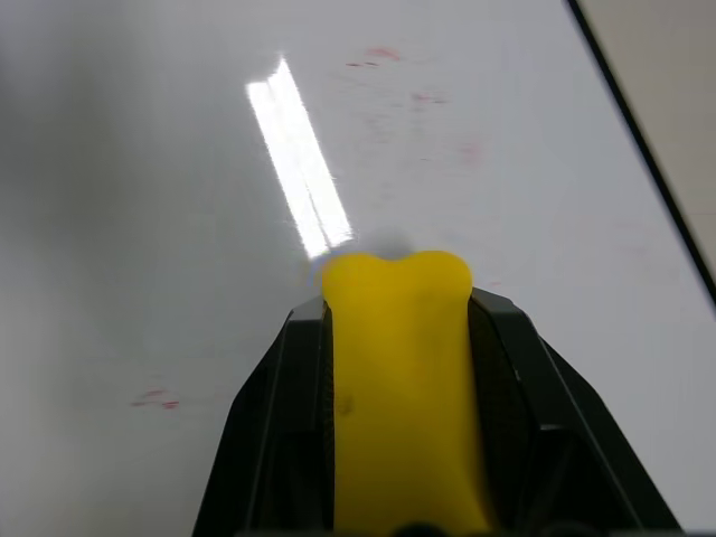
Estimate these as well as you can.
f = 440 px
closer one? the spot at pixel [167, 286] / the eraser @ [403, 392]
eraser @ [403, 392]
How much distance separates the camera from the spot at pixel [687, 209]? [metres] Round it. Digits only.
0.14
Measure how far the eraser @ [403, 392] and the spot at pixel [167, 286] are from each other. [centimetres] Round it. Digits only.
6
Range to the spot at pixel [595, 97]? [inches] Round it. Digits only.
5
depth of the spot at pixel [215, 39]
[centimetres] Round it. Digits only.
12
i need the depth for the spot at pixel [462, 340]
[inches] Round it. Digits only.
3
